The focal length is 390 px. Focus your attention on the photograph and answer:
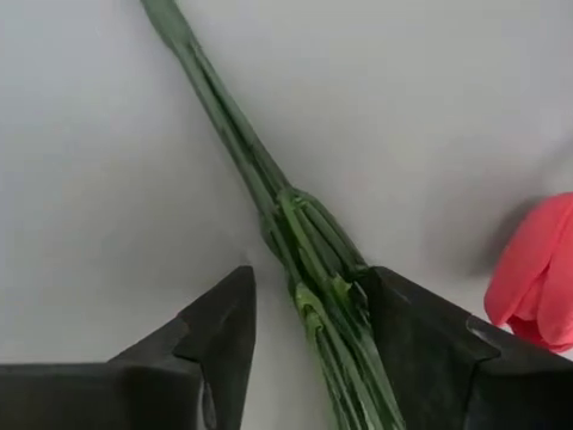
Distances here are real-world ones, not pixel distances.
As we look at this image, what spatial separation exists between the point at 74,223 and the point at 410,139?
9.5 cm

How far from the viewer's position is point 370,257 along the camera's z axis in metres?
0.121

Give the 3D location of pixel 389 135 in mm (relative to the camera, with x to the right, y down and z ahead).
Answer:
(29, -23, 111)

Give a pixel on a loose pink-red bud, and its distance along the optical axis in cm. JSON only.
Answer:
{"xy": [565, 269], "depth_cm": 10.2}

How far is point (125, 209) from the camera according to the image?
0.100 m

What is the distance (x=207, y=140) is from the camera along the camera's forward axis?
0.100 metres

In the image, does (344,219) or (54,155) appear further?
(344,219)

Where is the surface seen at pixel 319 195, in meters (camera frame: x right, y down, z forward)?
(0.009, -0.006, 0.112)

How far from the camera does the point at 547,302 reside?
10.2 centimetres

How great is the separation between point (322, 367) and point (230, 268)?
0.132 ft

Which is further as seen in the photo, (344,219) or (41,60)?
(344,219)

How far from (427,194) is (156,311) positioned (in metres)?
0.088

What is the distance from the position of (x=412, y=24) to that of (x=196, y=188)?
0.072 meters

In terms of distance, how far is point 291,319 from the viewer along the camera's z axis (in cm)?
11.6

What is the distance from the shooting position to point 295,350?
4.73 inches

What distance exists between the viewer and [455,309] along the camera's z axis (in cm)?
7.8

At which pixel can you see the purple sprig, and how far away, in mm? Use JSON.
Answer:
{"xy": [314, 269], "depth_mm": 105}

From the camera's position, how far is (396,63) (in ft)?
0.348

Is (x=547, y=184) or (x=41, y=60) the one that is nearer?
(x=41, y=60)
